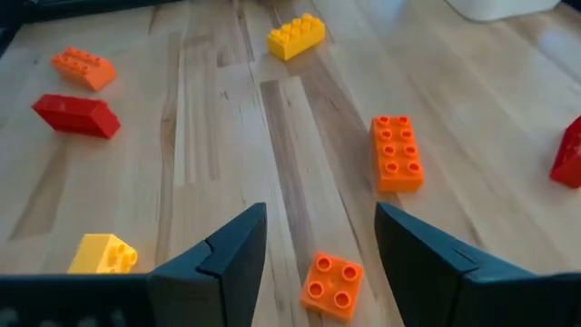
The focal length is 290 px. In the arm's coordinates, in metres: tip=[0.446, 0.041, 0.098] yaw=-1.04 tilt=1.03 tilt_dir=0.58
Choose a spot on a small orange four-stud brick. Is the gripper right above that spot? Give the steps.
Small orange four-stud brick: at (331, 285)
Spot straight below the gripper: (324, 283)
Gap right in the image ~ 0.004 m
Gap up in the image ~ -0.001 m
Image right, in the arm's axes = (cos(yaw), sin(yaw)) = (cos(-1.04), sin(-1.04)) = (0.506, -0.862)
Image up, in the arm's axes = (-sin(yaw), cos(yaw)) = (0.862, 0.506)
Move = gap right * image right + gap up * image up = 0.004 * (0.506, -0.862) + (-0.001) * (0.862, 0.506) = (0.001, -0.004) m
Goal = tip + move = (0.446, 0.041) + (0.001, -0.004) = (0.447, 0.037) m
Distance to move = sqrt(0.001**2 + (-0.004)**2) = 0.004 m
Lined up (within 0.02 m)? 0.004 < 0.02, so yes
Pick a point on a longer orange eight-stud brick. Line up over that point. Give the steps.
Longer orange eight-stud brick: at (398, 152)
Spot straight below the gripper: (324, 283)
Gap right in the image ~ 0.063 m
Gap up in the image ~ 0.098 m
Image right, in the arm's axes = (cos(yaw), sin(yaw)) = (cos(-1.04), sin(-1.04)) = (0.506, -0.862)
Image up, in the arm's axes = (-sin(yaw), cos(yaw)) = (0.862, 0.506)
Move = gap right * image right + gap up * image up = 0.063 * (0.506, -0.862) + 0.098 * (0.862, 0.506) = (0.116, -0.005) m
Goal = tip + move = (0.446, 0.041) + (0.116, -0.005) = (0.562, 0.036) m
Distance to move = sqrt(0.116**2 + (-0.005)**2) = 0.116 m
Lined up before the move (within 0.02 m)? 0.116 >= 0.02, so no
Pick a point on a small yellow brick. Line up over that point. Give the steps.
Small yellow brick: at (103, 252)
Spot straight below the gripper: (324, 283)
Gap right in the image ~ -0.136 m
Gap up in the image ~ 0.016 m
Image right, in the arm's axes = (cos(yaw), sin(yaw)) = (cos(-1.04), sin(-1.04)) = (0.506, -0.862)
Image up, in the arm's axes = (-sin(yaw), cos(yaw)) = (0.862, 0.506)
Move = gap right * image right + gap up * image up = -0.136 * (0.506, -0.862) + 0.016 * (0.862, 0.506) = (-0.055, 0.125) m
Goal = tip + move = (0.446, 0.041) + (-0.055, 0.125) = (0.391, 0.166) m
Distance to move = sqrt((-0.055)**2 + 0.125**2) = 0.137 m
Lined up before the move (within 0.02 m)? 0.137 >= 0.02, so no
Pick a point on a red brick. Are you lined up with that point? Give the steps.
Red brick: at (76, 115)
Spot straight below the gripper: (324, 283)
Gap right in the image ~ -0.211 m
Gap up in the image ~ 0.140 m
Image right, in the arm's axes = (cos(yaw), sin(yaw)) = (cos(-1.04), sin(-1.04)) = (0.506, -0.862)
Image up, in the arm's axes = (-sin(yaw), cos(yaw)) = (0.862, 0.506)
Move = gap right * image right + gap up * image up = -0.211 * (0.506, -0.862) + 0.140 * (0.862, 0.506) = (0.014, 0.253) m
Goal = tip + move = (0.446, 0.041) + (0.014, 0.253) = (0.460, 0.294) m
Distance to move = sqrt(0.014**2 + 0.253**2) = 0.253 m
Lined up (within 0.02 m)? 0.253 >= 0.02, so no
